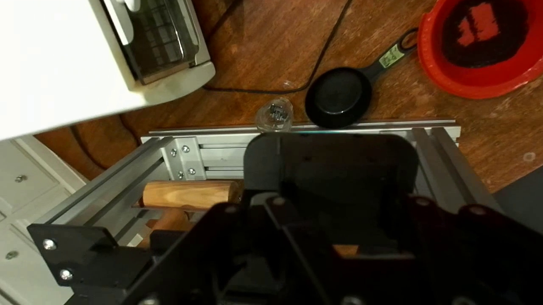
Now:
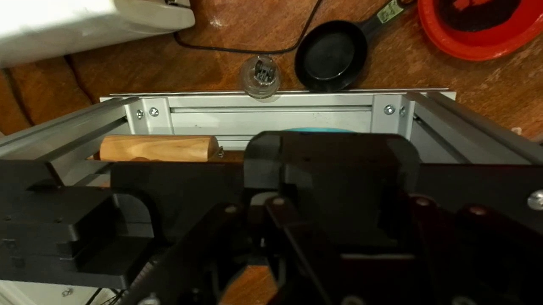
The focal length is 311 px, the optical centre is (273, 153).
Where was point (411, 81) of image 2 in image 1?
[419, 112]
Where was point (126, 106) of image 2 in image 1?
[162, 149]
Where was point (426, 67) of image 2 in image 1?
[433, 99]
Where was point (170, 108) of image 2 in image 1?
[199, 145]
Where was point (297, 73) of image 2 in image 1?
[308, 112]
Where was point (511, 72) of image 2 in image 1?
[521, 101]
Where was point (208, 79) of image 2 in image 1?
[230, 116]
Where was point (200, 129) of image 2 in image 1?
[226, 162]
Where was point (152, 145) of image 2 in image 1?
[183, 193]
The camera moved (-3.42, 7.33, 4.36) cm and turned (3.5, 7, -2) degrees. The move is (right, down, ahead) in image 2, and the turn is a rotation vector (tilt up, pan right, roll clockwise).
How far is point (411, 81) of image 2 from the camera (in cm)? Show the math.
Match in image 1: (419, 112)
Lens distortion: small
With the camera's turn undone = (419, 112) rotated by (-3.5, -7, 2) degrees = (375, 137)
Disparity in y = 137 - 81 = 56 px
Pixels from centre = 137 - 153 = -16 px
Depth = (focal length · move down - pixels from centre · move ahead) / disparity = (311 · 7.33 - (-16) · 4.36) / 56 = (2279.63 - (-69.76)) / 56 = 2349.39 / 56 = 42.0 cm
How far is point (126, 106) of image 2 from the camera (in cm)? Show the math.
Match in image 1: (162, 149)
Lens distortion: small
With the camera's turn undone = (162, 149) rotated by (-3.5, -7, 2) degrees = (117, 164)
Disparity in y = 164 - 106 = 58 px
Pixels from centre = 164 - 153 = 11 px
Depth = (focal length · move down - pixels from centre · move ahead) / disparity = (311 · 7.33 - 11 · 4.36) / 58 = (2279.63 - 47.96) / 58 = 2231.67 / 58 = 38.5 cm
